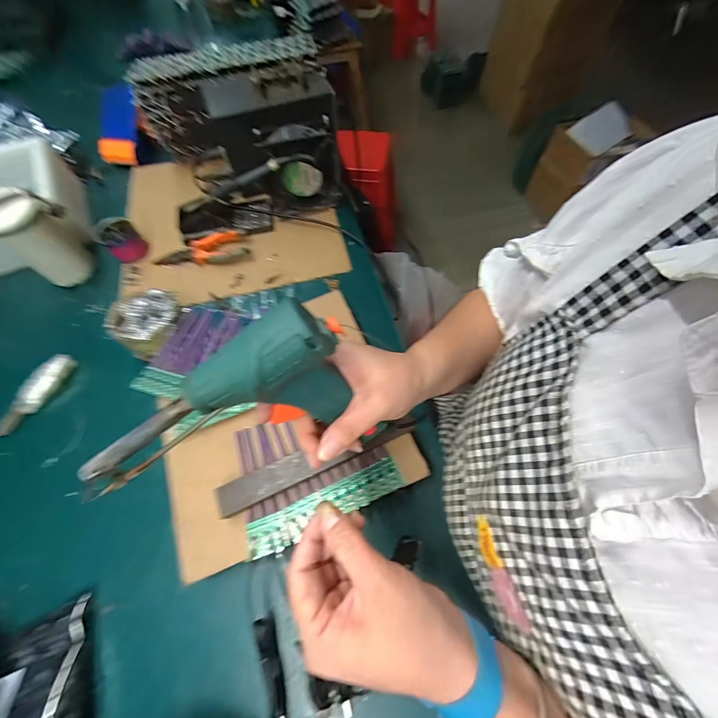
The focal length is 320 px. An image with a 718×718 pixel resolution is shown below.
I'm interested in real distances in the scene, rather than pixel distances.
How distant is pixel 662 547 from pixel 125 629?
0.451 m

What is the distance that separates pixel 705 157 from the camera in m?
0.171

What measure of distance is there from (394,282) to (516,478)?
69.8cm

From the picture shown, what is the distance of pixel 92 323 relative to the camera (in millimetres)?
489

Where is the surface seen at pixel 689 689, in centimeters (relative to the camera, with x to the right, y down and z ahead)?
(14.6, 14.6, 14.4)

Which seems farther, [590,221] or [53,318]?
[53,318]

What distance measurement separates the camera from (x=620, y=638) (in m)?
0.158

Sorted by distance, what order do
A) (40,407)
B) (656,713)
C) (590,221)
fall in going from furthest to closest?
(40,407), (590,221), (656,713)

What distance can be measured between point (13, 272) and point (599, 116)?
2140 mm

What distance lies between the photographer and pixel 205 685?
30.1cm

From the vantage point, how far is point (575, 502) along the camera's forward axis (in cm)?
18.4

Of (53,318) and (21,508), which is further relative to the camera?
(53,318)

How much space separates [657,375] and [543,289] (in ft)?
0.334

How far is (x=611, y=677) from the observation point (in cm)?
17.1

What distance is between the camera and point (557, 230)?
25.2 cm

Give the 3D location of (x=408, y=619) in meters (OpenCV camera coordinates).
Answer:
(0.027, 0.142, 0.177)

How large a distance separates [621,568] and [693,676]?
0.138 feet

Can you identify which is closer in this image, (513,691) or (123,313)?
(513,691)

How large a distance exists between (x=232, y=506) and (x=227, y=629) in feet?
0.405

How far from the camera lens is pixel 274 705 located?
277mm

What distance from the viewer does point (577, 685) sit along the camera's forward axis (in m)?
0.186

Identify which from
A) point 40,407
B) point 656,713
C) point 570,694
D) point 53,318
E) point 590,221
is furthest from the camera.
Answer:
point 53,318

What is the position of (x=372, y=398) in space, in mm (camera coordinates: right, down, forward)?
(9, 28, 230)
